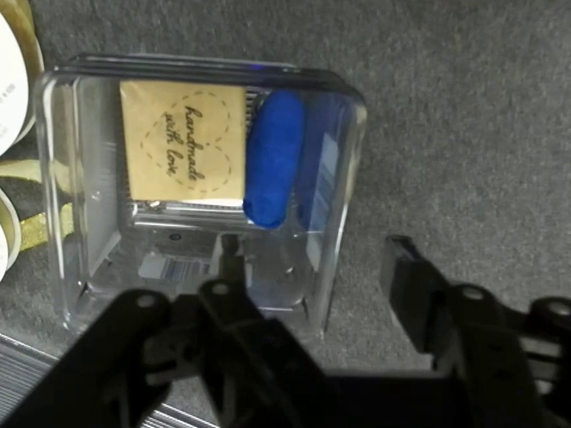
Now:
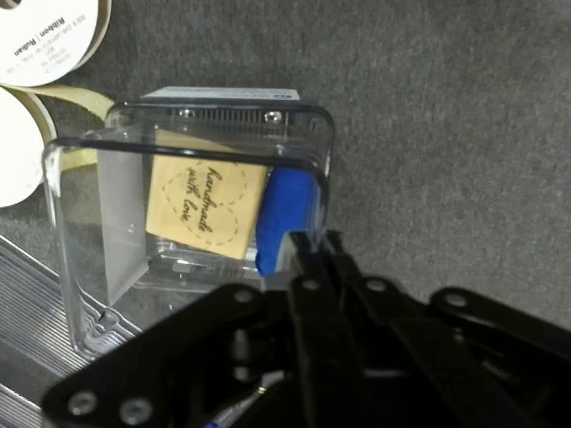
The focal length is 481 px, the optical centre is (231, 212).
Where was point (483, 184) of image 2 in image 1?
[499, 180]
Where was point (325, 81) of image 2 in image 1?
hidden
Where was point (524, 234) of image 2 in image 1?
[555, 226]
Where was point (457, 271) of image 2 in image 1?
[490, 278]
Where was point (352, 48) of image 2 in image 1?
[321, 60]
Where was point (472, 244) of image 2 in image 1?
[498, 247]
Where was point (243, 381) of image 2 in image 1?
on the gripper
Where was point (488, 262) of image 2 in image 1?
[520, 263]
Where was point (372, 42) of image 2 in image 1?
[343, 50]
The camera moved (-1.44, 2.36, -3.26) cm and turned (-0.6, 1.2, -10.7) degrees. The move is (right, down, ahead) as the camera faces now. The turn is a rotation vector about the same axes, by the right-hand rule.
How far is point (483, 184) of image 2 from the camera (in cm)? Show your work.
In image 1: (499, 180)
Lens distortion: small
Corrected for the turn = (499, 180) rotated by (0.6, -1.2, 10.7) degrees = (488, 224)
Shift in y = 224 - 184 = 40 px
Pixels from centre = 224 - 212 = 12 px
Depth = (focal length * move down - pixels from centre * move ahead) / shift = (481 * 2.36 - 12 * (-3.26)) / 40 = (1135.16 - (-39.12)) / 40 = 1174.28 / 40 = 29.4 cm
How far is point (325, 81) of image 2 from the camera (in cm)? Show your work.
In image 1: hidden, so can't triangulate
Depth by eye: about 27.2 cm
